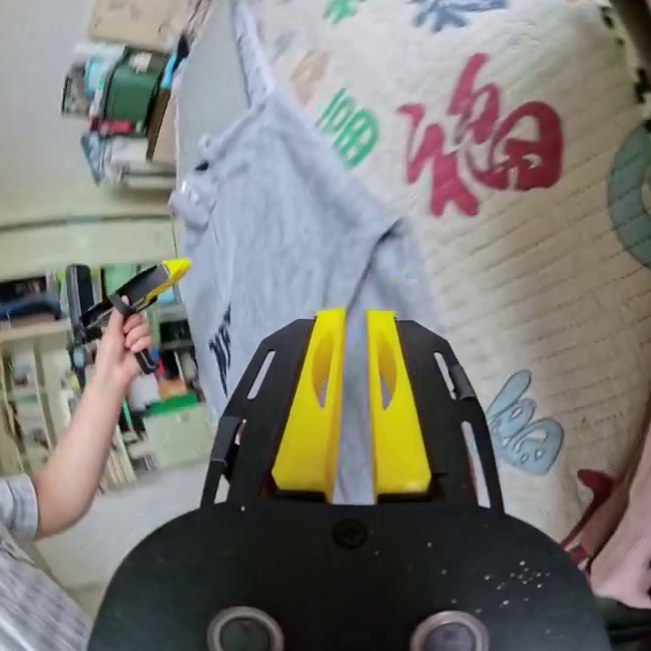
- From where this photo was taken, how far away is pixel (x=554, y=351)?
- The depth is 12.2 cm.
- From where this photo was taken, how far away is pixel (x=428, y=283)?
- The depth is 18.0 cm.
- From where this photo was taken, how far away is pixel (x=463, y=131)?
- The depth is 13.0 cm.
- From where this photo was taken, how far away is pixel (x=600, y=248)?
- The depth is 9.0 cm.
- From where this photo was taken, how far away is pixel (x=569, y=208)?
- The depth is 9.7 cm.
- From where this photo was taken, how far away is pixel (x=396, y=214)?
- The depth is 18.6 cm.
